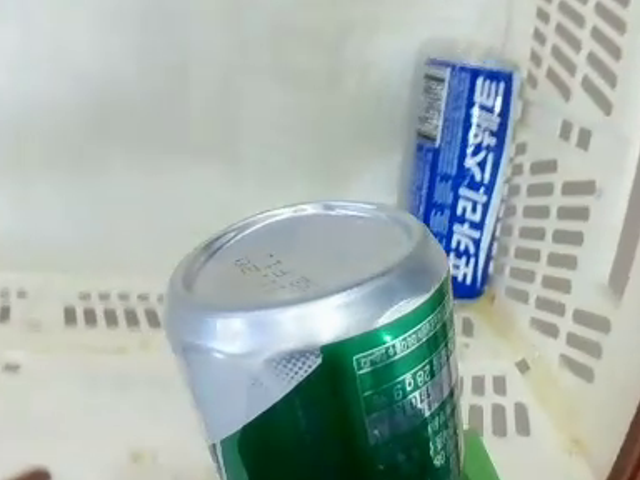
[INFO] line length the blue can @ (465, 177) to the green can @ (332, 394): 23.8 cm.
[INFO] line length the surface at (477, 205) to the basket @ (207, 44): 16.9 cm.
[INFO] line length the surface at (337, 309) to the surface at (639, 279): 15.8 cm.
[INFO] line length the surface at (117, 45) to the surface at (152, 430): 20.2 cm.
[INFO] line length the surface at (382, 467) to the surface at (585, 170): 19.5 cm.
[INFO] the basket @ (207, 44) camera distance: 31.3 cm.
